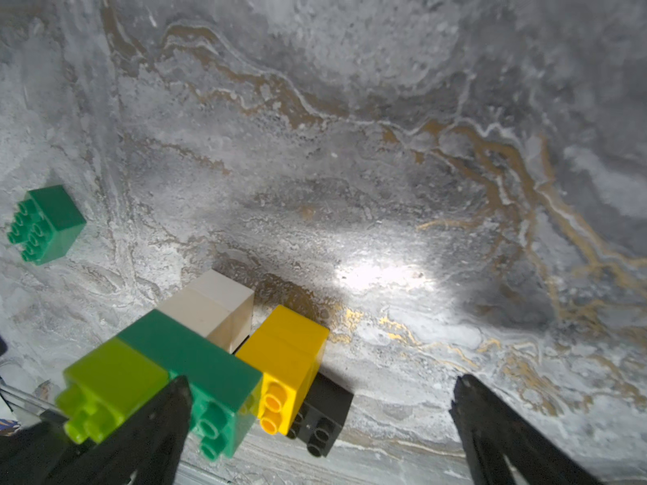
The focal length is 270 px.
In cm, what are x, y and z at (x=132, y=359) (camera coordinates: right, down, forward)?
(-7.6, 4.4, 11.1)

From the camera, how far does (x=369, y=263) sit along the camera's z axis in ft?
0.403

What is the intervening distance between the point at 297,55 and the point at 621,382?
0.545 feet

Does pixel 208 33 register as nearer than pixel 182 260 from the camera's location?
Yes

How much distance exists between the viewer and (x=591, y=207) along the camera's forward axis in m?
0.085

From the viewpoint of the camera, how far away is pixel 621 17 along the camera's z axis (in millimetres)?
68

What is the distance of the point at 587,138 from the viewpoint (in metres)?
0.079

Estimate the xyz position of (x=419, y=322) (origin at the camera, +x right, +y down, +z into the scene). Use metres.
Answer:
(0.044, 0.034, 0.123)

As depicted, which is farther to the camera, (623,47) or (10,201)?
(10,201)

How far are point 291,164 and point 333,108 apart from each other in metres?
0.029

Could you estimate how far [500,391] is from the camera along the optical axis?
12.0cm

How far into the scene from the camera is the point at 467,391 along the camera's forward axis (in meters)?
0.093

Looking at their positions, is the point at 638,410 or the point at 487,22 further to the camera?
the point at 638,410

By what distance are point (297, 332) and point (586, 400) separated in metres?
0.122

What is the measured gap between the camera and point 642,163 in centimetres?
7.6

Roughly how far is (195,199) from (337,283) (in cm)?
9.0

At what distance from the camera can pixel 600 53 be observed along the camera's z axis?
0.236 feet
